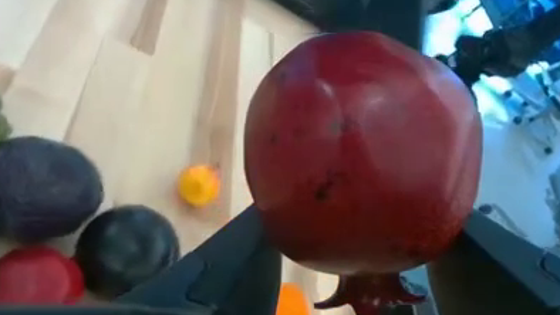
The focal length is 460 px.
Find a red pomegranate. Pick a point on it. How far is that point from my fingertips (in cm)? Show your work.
Where the fingertips would meet: pixel (359, 214), depth ≈ 11.0 cm
Red pomegranate: pixel (363, 126), depth ≈ 7.3 cm
Forward = object depth - fingertip depth = 7.3 - 11.0 = -3.7 cm
Right of the fingertips ≈ -0.3 cm
Down from the fingertips ≈ -2.0 cm
Total distance = √(forward² + right² + down²) = √((-3.7)² + (-0.3)² + (-2.0)²) = 4.2 cm
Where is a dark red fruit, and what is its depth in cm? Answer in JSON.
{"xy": [34, 277], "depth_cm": 22.3}
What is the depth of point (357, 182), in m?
0.073
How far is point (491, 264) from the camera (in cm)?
7.2
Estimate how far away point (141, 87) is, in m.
0.399
